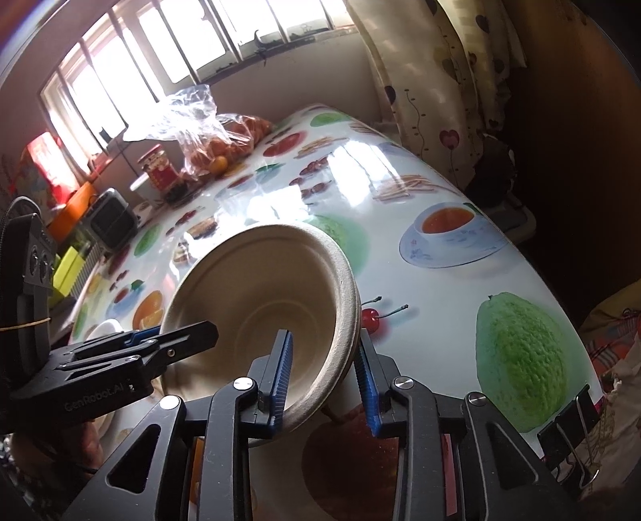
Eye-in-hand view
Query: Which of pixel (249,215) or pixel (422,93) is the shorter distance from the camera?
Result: Pixel (249,215)
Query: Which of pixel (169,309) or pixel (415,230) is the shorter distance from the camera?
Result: Pixel (169,309)
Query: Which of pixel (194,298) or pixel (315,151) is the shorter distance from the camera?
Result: Pixel (194,298)
